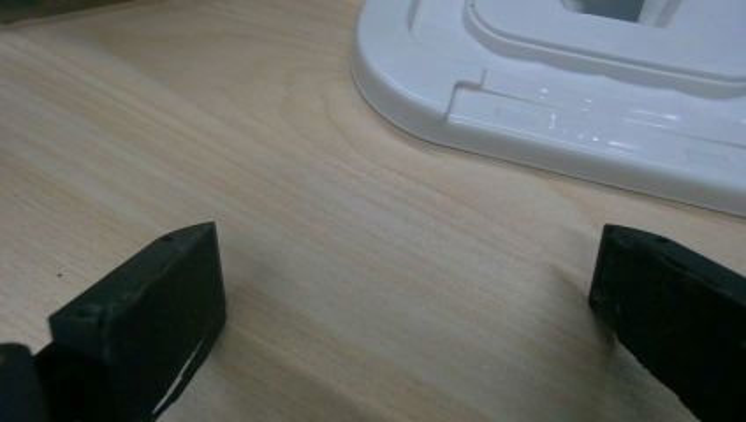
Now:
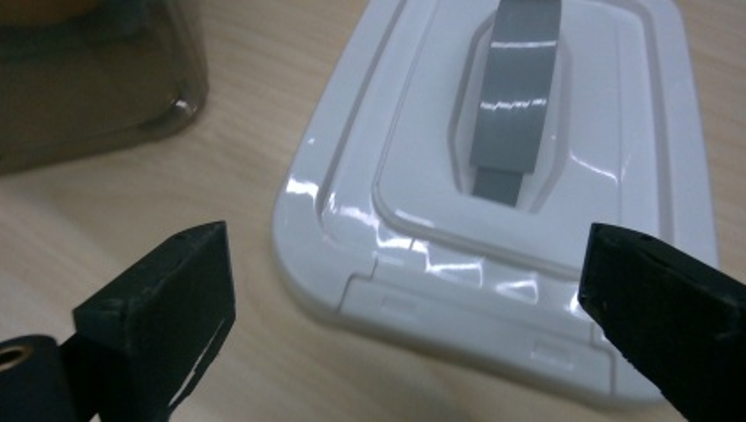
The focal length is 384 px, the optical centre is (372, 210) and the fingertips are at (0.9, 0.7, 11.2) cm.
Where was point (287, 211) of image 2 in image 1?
[371, 22]
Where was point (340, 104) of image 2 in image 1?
out of view
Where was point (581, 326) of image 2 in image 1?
[740, 130]
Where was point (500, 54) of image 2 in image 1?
out of view
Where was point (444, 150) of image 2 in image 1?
out of view
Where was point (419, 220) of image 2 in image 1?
[527, 36]
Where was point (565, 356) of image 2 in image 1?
[726, 163]
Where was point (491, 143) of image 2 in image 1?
out of view
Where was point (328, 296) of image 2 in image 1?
[432, 101]
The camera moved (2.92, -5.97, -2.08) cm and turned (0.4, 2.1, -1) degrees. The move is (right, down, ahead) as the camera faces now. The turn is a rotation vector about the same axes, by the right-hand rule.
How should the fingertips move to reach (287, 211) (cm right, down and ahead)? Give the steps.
Match in image 1: (371, 22)
Lens distortion: small
Corrected for the turn = (371, 22) rotated by (-0.4, -2.1, 1) degrees = (360, 25)
Disparity in y = 25 − 211 = -186 px
Pixels from centre = 25 − 210 = -185 px
Depth = (focal length × move down − pixels from centre × move ahead) / disparity = (384 × (-5.97) − (-185) × (-2.08)) / (-186) = (-2292.48 − 384.8) / (-186) = -2677.28 / (-186) = 14.4 cm
Right of the camera = (x − centre x) × depth / focal length = (287 − 372) × 14.4 / 384 = -3.2 cm
Down from the camera = (y − centre y) × depth / focal length = (211 − 210) × 14.4 / 384 = 0.0 cm
Offset = (right, down, depth) − fingertips = (-3.2, 0.0, 14.4) − (0.9, 0.7, 11.2) = (-4.1, -0.7, 3.2) cm
Between the fingers? no
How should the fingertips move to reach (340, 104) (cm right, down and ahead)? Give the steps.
Match in image 1: out of view, so can't triangulate
Depth ≈ 17.6 cm
Right of the camera = (x − centre x) × depth / focal length = (340 − 372) × 17.6 / 384 = -1.5 cm
Down from the camera = (y − centre y) × depth / focal length = (104 − 210) × 17.6 / 384 = -4.9 cm
Offset = (right, down, depth) − fingertips = (-1.5, -4.9, 17.6) − (0.9, 0.7, 11.2) = (-2.4, -5.6, 6.4) cm
Between the fingers? no
